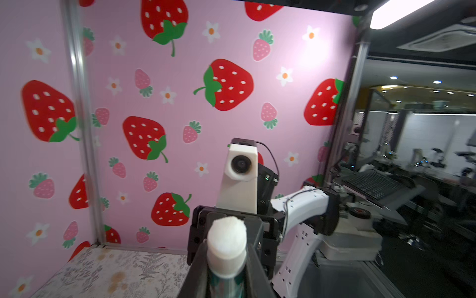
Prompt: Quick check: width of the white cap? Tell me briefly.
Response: Around 1.6 centimetres, I'd say.

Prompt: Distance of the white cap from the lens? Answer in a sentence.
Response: That's 6.9 centimetres.

